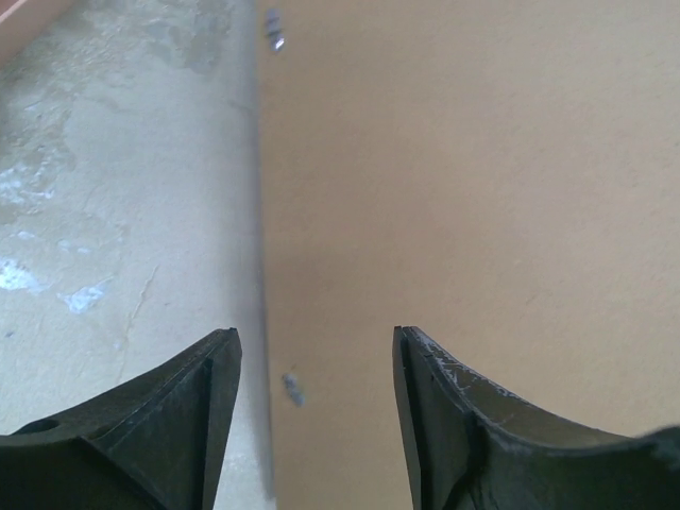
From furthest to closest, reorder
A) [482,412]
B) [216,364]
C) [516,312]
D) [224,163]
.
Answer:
[224,163] > [516,312] > [216,364] > [482,412]

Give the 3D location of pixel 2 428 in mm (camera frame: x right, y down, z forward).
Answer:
(-182, 94, 243)

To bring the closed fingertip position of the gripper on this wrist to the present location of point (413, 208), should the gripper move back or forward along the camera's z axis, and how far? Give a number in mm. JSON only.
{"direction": "forward", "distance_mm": 82}

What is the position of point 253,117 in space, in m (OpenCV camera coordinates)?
(-0.062, -0.099, 0.328)

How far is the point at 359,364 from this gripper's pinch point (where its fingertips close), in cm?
9.0

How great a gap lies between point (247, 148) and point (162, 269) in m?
0.103

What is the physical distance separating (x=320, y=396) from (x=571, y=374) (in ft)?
0.406

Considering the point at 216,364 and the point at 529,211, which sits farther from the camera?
the point at 529,211

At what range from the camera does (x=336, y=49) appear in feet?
0.792

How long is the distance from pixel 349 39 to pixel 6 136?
19.7 centimetres

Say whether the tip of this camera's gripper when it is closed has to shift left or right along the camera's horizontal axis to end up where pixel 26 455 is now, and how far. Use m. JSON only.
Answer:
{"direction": "left", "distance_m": 0.026}

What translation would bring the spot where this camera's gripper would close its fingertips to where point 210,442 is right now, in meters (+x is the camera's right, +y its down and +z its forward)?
(-0.026, 0.021, -0.033)

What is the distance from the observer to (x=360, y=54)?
0.238 metres

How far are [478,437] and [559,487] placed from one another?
2.2 cm

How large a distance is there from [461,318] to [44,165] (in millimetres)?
248

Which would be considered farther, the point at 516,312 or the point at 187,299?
the point at 187,299

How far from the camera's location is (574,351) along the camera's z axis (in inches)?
8.56

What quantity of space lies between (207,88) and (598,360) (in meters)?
0.287

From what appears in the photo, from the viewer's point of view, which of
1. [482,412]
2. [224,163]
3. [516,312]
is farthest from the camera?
[224,163]

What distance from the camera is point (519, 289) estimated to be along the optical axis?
0.225 m

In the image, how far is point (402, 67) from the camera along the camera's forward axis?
0.233 metres

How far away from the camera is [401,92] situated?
23.3cm

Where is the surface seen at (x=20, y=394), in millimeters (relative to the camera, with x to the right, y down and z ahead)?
(-176, 77, 248)

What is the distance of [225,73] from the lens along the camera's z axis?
0.320m

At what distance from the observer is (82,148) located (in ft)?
0.892

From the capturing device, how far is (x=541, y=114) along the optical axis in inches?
8.90

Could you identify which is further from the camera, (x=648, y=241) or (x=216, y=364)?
(x=648, y=241)
